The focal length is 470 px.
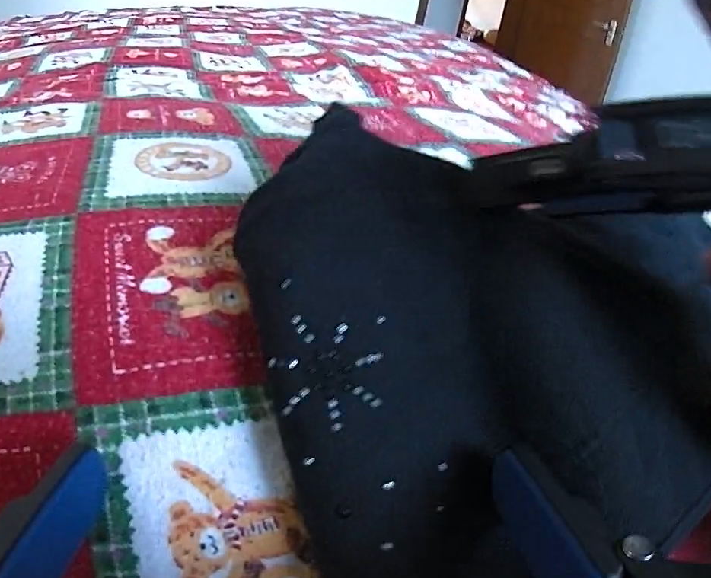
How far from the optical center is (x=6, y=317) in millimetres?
123

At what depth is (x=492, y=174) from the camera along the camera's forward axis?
16.0 centimetres

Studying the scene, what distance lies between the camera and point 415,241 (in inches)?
6.01

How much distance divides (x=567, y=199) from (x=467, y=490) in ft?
0.327

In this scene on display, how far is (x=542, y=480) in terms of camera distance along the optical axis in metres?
0.089

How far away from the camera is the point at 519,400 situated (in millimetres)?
125

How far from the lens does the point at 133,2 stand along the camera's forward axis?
172.5 centimetres

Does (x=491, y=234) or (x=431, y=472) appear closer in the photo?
(x=431, y=472)

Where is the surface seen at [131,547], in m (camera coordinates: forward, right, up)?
(0.091, -0.053, -0.063)

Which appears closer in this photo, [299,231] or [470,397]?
[470,397]

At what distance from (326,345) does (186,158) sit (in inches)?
6.20

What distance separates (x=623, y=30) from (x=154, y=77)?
2.628 meters

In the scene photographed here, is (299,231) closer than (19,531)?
No

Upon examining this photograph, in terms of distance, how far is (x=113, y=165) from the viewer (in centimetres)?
20.8

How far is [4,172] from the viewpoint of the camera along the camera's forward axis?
18.6 cm

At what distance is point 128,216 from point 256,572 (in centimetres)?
14.7

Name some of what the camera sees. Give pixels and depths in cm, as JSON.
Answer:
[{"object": "folded black pants", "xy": [431, 344], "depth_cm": 13.2}]

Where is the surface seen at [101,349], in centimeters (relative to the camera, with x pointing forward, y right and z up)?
(12.6, -7.7, -1.8)
